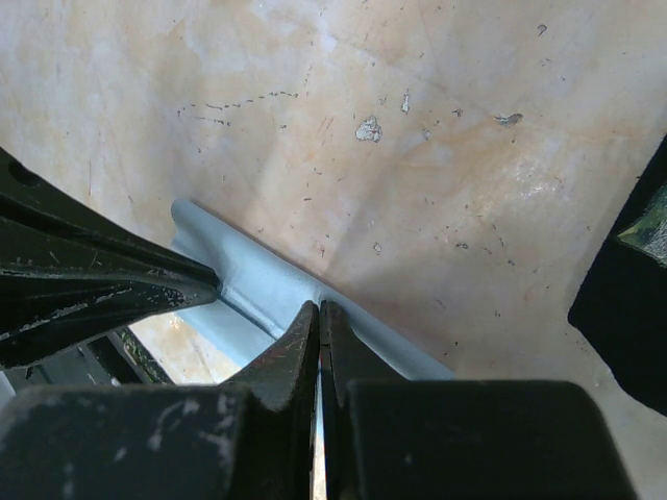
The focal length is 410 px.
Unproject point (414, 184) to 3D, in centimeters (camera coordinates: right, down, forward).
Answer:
(2.5, -2.2, 12.8)

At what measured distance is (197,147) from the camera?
0.180 m

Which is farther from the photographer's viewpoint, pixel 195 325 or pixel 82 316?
pixel 195 325

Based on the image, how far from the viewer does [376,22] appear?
0.417ft

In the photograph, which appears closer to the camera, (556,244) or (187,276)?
(556,244)

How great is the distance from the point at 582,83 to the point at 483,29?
3.0 centimetres

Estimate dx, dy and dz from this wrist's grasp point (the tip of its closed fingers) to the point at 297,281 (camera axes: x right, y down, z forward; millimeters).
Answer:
(-10, -9, 7)

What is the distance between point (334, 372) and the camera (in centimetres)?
8.4

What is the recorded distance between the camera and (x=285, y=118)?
0.152 meters

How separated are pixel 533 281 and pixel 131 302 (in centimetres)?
14.5

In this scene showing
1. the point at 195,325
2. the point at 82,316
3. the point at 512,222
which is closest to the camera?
the point at 512,222

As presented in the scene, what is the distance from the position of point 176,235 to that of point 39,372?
20.2 centimetres

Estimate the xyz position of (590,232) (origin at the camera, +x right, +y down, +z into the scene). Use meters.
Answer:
(0.066, -0.005, 0.105)

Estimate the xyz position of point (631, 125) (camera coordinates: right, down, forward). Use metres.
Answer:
(0.071, -0.031, 0.097)

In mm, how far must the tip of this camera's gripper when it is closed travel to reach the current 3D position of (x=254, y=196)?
54

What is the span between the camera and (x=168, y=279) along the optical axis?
6.13 inches

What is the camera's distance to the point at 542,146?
4.24 inches

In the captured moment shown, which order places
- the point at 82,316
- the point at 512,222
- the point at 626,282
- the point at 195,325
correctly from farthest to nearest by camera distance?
the point at 195,325
the point at 82,316
the point at 512,222
the point at 626,282

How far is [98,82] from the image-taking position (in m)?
0.213

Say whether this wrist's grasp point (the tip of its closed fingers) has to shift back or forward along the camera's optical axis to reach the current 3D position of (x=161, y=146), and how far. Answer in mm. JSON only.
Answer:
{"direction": "forward", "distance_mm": 44}

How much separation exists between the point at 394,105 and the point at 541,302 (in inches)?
2.88

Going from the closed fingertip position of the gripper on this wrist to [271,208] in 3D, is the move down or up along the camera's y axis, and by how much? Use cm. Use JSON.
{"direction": "up", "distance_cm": 3.8}

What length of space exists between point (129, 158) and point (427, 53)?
6.28 inches

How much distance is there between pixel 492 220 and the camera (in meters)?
0.117

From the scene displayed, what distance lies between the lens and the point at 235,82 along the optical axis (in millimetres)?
162

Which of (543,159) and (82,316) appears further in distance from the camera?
(82,316)

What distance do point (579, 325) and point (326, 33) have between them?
0.118 m
